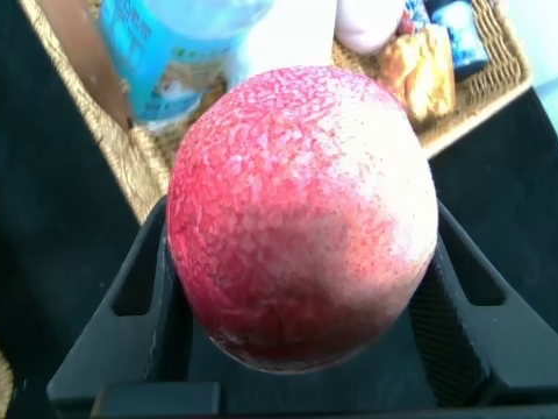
Behind point (x=290, y=79), at a greater camera distance, sits point (x=185, y=86), by 9.2 cm.
Behind point (x=101, y=392), at a greater camera distance, sits point (x=476, y=184), by 34.3 cm.
The red-pink fuzzy peach at (x=301, y=215) is at a depth of 7.2 cm.
The camera sees point (x=421, y=92) at a depth of 31.0 cm.
Point (x=499, y=402) appears at a camera distance of 7.0 cm.
The depth of point (x=299, y=332) is 7.6 cm.
From the red-pink fuzzy peach at (x=301, y=215) to point (x=476, y=184) it is 39.4 cm.
